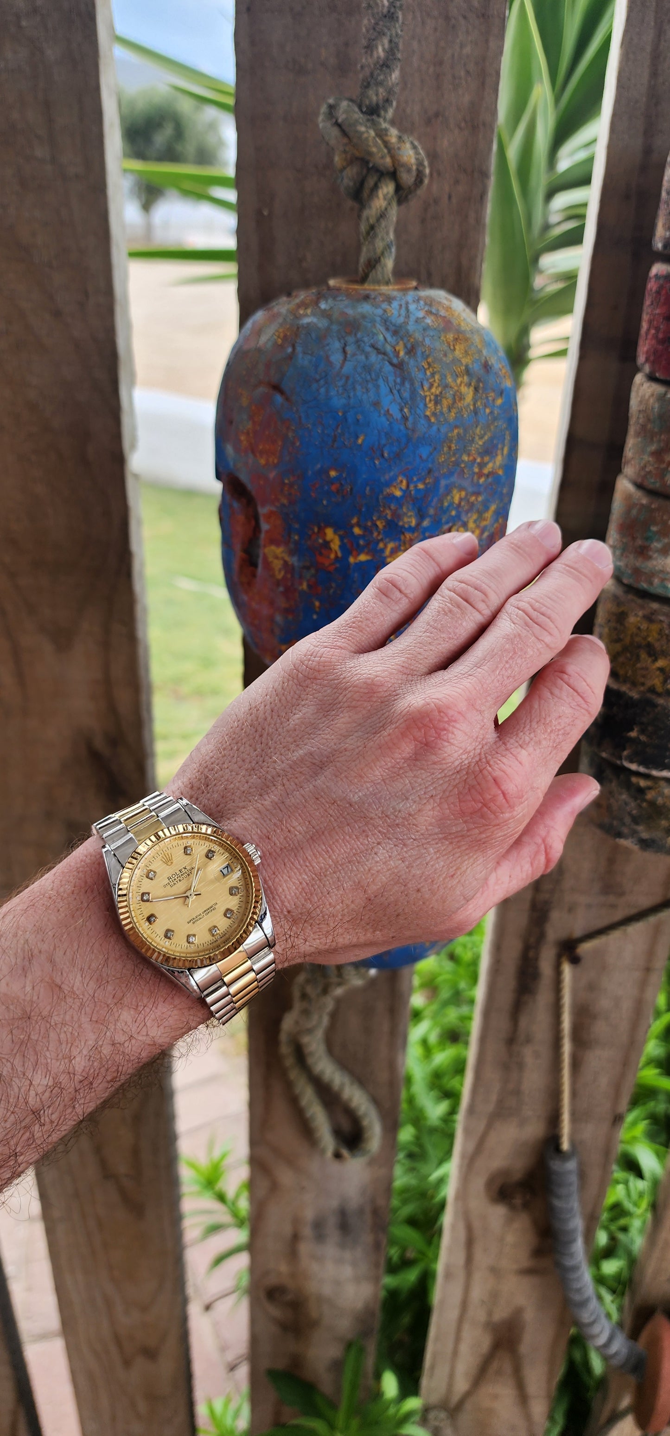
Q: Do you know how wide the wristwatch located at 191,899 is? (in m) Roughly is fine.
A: 0.04
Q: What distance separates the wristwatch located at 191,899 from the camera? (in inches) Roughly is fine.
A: 11
